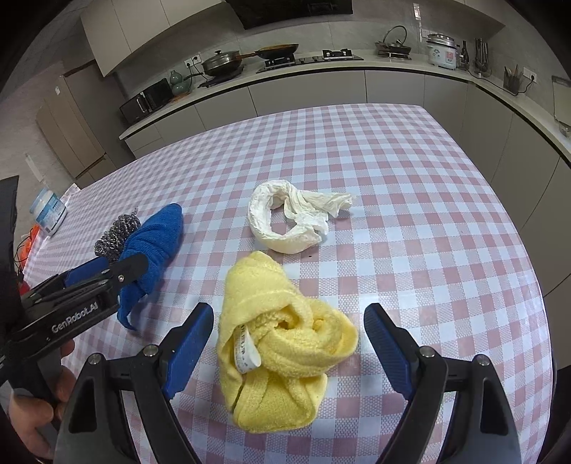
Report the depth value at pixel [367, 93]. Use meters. 1.127 m
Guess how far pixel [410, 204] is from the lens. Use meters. 0.183 m
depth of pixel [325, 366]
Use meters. 0.097 m
